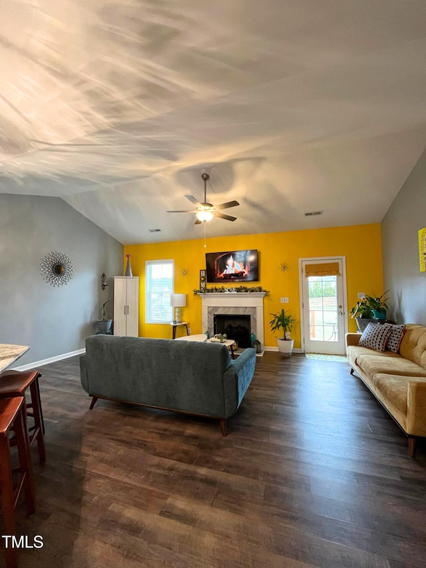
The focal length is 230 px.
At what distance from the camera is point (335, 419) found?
8.09ft

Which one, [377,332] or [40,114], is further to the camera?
[377,332]

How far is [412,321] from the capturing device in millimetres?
3658

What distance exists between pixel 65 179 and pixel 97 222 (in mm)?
2183

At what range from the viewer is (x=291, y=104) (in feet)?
6.84

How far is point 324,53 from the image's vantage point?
5.08 feet

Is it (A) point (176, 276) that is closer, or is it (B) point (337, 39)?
(B) point (337, 39)

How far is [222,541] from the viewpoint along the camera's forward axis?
1249 mm

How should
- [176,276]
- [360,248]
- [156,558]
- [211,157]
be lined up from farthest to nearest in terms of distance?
1. [176,276]
2. [360,248]
3. [211,157]
4. [156,558]

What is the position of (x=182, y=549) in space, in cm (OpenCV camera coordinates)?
(-16, 141, 121)

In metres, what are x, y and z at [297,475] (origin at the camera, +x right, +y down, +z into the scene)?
(0.63, 1.43, 1.71)

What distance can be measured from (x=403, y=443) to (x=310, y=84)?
3.20 metres

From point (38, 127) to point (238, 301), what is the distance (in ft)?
15.0

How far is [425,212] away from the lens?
10.5ft

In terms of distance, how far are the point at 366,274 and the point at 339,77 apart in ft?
13.6

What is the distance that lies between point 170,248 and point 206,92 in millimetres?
4729

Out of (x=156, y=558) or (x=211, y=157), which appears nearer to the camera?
(x=156, y=558)

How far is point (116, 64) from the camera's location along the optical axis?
1559mm

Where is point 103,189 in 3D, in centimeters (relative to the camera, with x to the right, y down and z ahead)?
(-222, -192, 464)

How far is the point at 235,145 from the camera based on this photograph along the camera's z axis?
2885 millimetres

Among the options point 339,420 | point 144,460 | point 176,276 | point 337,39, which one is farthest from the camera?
point 176,276

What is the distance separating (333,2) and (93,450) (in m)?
3.53

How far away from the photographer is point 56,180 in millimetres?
3615
